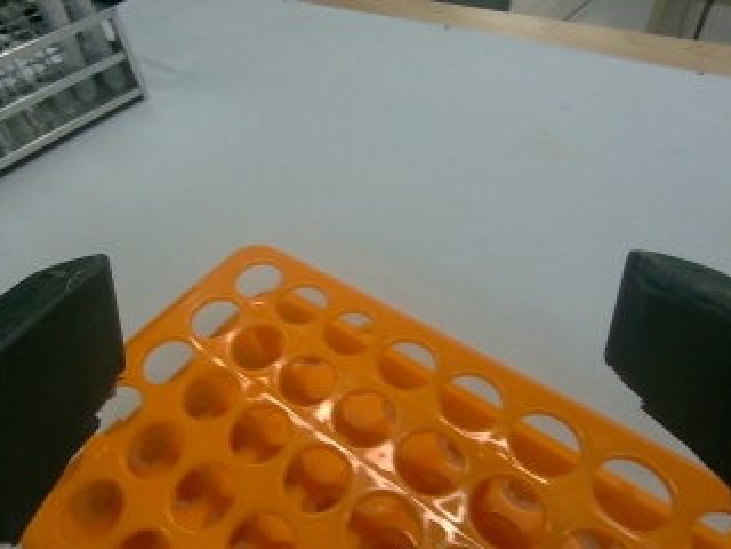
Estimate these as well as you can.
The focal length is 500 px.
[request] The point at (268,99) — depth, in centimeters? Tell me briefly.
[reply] The estimated depth of the point at (268,99) from the camera is 38.6 centimeters.
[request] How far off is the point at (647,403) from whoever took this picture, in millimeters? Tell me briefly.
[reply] The distance from the camera to the point at (647,403) is 84 millimeters.
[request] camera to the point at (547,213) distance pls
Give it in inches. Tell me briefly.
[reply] The point at (547,213) sits 10.9 inches from the camera.
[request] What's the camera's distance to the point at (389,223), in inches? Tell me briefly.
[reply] The camera is separated from the point at (389,223) by 11.0 inches.
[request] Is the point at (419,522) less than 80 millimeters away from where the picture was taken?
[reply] No.
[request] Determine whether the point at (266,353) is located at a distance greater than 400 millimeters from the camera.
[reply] No.
